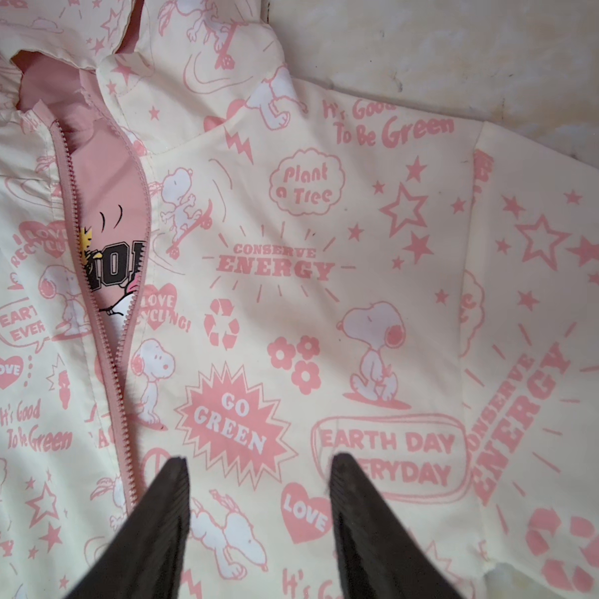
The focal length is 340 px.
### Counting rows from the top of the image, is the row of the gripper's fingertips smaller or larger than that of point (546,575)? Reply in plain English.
The row number is smaller for the gripper's fingertips.

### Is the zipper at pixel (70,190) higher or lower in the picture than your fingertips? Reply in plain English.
The zipper at pixel (70,190) is higher in the picture.

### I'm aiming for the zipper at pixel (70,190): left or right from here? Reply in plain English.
Left, that's it.

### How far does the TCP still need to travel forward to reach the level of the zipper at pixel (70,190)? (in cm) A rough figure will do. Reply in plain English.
Looks like 20 centimeters.

